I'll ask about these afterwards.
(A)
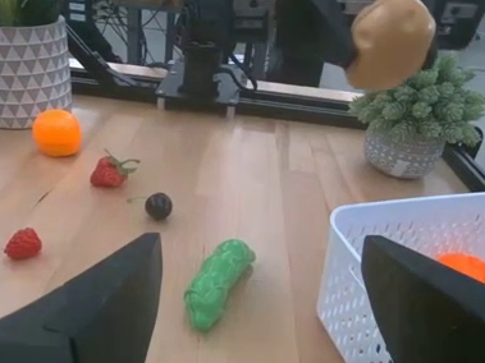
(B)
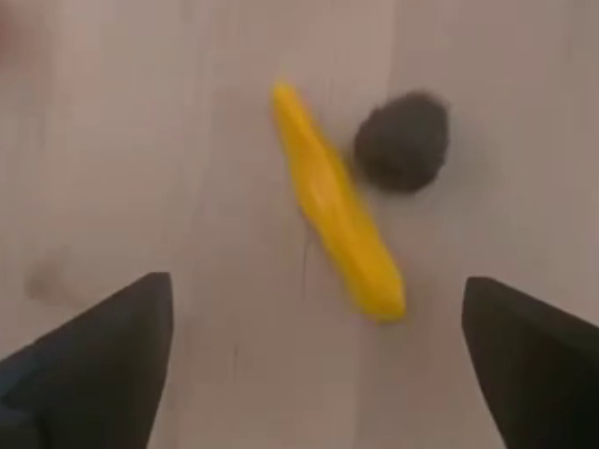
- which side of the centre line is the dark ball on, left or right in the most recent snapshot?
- right
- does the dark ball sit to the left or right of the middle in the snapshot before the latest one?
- left
